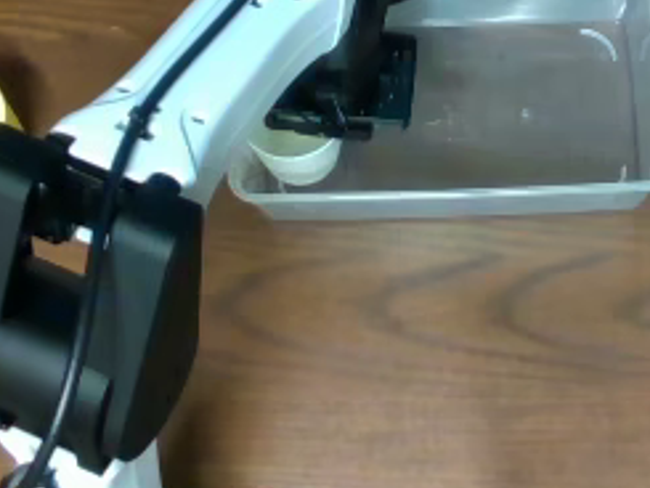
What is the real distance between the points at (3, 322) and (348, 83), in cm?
29.9
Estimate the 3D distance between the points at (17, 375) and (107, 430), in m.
0.043
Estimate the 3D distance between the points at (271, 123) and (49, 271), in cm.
28.4
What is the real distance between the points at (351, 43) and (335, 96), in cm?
6.5
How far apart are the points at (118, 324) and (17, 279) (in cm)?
6.2
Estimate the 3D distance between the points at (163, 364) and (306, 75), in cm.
27.3
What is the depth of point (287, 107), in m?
0.769
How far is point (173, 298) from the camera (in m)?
0.473
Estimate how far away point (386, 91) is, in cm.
77.6
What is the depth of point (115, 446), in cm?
48.1
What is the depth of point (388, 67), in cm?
78.3
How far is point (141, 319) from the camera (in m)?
0.461
